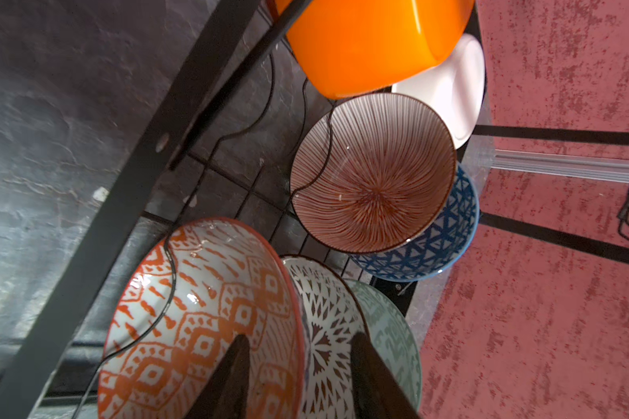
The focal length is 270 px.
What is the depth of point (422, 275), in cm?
20.8
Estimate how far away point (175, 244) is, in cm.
13.9
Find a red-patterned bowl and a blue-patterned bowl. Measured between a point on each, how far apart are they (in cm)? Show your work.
Red-patterned bowl: at (375, 199), depth ≈ 22.4 cm
Blue-patterned bowl: at (420, 259), depth ≈ 21.8 cm
Difference in the image plane ≈ 5.7 cm
Depth difference = 22.4 - 21.8 = 0.6 cm
Distance = √(difference in the image plane² + depth difference²) = √(5.7² + 0.6²) = 5.7 cm
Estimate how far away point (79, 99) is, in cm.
13.0
